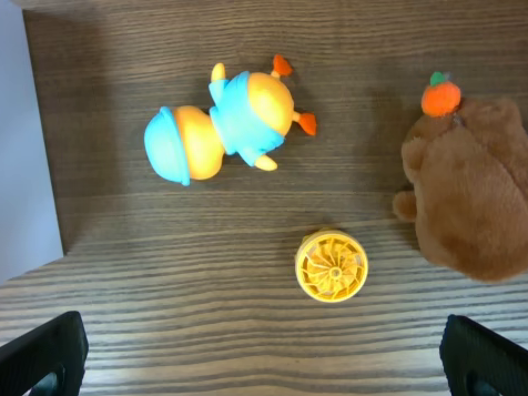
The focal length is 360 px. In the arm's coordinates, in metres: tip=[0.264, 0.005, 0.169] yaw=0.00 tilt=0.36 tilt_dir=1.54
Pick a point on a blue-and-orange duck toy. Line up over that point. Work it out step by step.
Blue-and-orange duck toy: at (189, 136)
Spot straight below the gripper: (264, 227)
Gap right in the image ≈ -0.048 m
Gap up in the image ≈ 0.065 m
Image right, in the arm's axes = (cos(yaw), sin(yaw)) = (cos(0.00), sin(0.00)) = (1.000, 0.000)
Image up, in the arm's axes = (-sin(yaw), cos(yaw)) = (0.000, 1.000)
Move = gap right × image right + gap up × image up = -0.048 × (1.000, 0.000) + 0.065 × (0.000, 1.000) = (-0.048, 0.065) m
Goal = tip + move = (0.264, 0.005) + (-0.048, 0.065) = (0.216, 0.070) m
Distance to move = √((-0.048)² + 0.065²) = 0.081 m
Lined up before moving (within 0.02 m)? 0.081 ≥ 0.02, so no
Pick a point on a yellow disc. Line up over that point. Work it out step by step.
Yellow disc: at (332, 260)
Spot straight below the gripper: (264, 227)
Gap right in the image ≈ 0.047 m
Gap up in the image ≈ -0.018 m
Image right, in the arm's axes = (cos(yaw), sin(yaw)) = (cos(0.00), sin(0.00)) = (1.000, 0.000)
Image up, in the arm's axes = (-sin(yaw), cos(yaw)) = (0.000, 1.000)
Move = gap right × image right + gap up × image up = 0.047 × (1.000, 0.000) + (-0.018) × (0.000, 1.000) = (0.047, -0.018) m
Goal = tip + move = (0.264, 0.005) + (0.047, -0.018) = (0.311, -0.013) m
Distance to move = √(0.047² + (-0.018)²) = 0.050 m
Lined up before moving (within 0.02 m)? 0.050 ≥ 0.02, so no
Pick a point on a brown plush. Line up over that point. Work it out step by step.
Brown plush: at (489, 205)
Spot straight below the gripper: (264, 227)
Gap right in the image ≈ 0.119 m
Gap up in the image ≈ 0.025 m
Image right, in the arm's axes = (cos(yaw), sin(yaw)) = (cos(0.00), sin(0.00)) = (1.000, 0.000)
Image up, in the arm's axes = (-sin(yaw), cos(yaw)) = (0.000, 1.000)
Move = gap right × image right + gap up × image up = 0.119 × (1.000, 0.000) + 0.025 × (0.000, 1.000) = (0.119, 0.025) m
Goal = tip + move = (0.264, 0.005) + (0.119, 0.025) = (0.383, 0.030) m
Distance to move = √(0.119² + 0.025²) = 0.122 m
Lined up before moving (within 0.02 m)? 0.122 ≥ 0.02, so no
